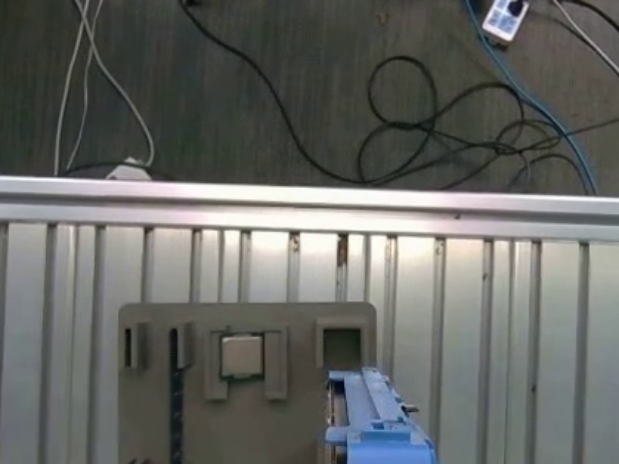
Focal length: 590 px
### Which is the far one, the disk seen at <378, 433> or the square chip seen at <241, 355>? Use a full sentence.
Of the two, the disk seen at <378, 433> and the square chip seen at <241, 355>, the farther is the square chip.

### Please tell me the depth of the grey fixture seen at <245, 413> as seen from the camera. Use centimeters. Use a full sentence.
From the viewpoint of this photo, the grey fixture seen at <245, 413> is 46.2 cm away.

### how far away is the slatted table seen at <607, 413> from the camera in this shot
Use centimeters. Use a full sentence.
The z-distance from the camera to the slatted table seen at <607, 413> is 45.9 cm.

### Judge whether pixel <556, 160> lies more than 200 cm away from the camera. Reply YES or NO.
NO

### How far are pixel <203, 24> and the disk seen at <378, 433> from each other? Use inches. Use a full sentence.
The disk seen at <378, 433> lies at a distance from pixel <203, 24> of about 54.8 in.

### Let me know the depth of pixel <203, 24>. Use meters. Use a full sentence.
Measured from the camera, pixel <203, 24> is 1.396 m away.

